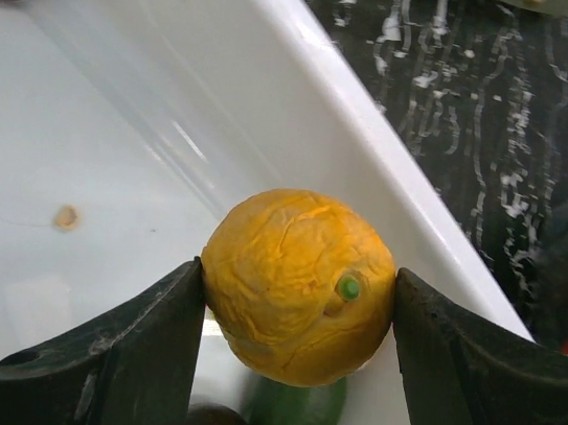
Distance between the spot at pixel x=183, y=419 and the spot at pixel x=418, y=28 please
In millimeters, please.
About 340 millimeters, straight-line.
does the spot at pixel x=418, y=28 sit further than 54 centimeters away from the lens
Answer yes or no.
no
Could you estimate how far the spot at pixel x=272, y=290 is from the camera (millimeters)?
I'd estimate 117 millimeters.
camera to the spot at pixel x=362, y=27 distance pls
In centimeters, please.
34.0 centimeters or so.
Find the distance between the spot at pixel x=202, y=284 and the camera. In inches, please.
The camera is 5.4 inches from the spot at pixel x=202, y=284.
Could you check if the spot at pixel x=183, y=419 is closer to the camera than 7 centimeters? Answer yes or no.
no
